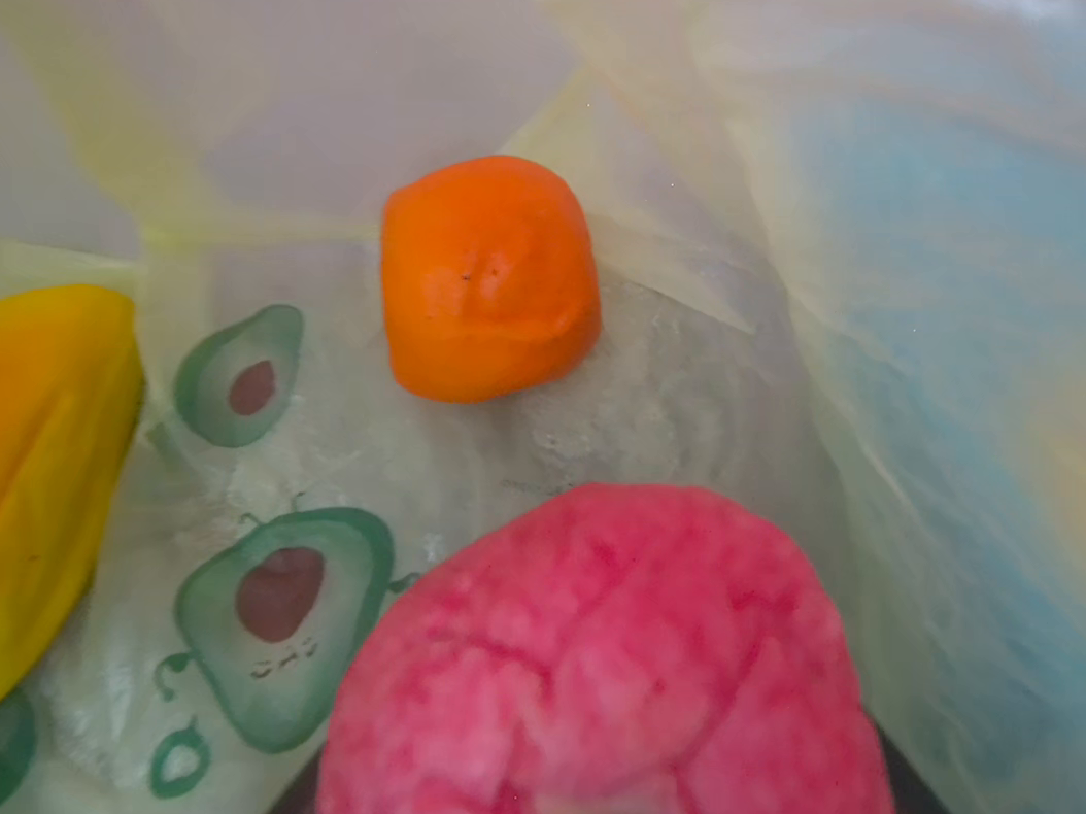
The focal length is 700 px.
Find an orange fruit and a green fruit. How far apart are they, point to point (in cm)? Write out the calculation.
Orange fruit: pixel (486, 246), depth ≈ 17.0 cm
Green fruit: pixel (239, 371), depth ≈ 20.6 cm
Gap in the image plane ≈ 8.5 cm
Depth gap = 20.6 - 17.0 = 3.6 cm
Total distance = √(gap in the image plane² + depth gap²) = √(8.5² + 3.6²) = 9.2 cm
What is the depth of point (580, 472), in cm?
18.9
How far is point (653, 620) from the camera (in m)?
0.068
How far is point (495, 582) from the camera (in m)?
0.073
